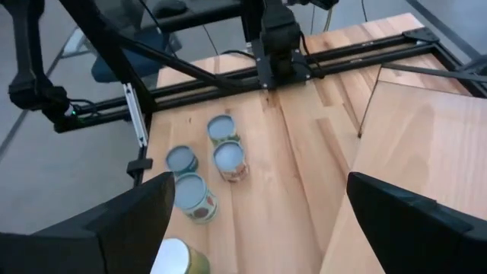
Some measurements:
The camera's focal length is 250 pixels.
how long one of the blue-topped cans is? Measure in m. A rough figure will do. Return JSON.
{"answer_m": 0.08}
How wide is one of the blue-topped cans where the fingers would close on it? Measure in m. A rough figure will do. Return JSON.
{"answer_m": 0.06}
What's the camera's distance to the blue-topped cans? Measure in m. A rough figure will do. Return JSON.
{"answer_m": 0.47}
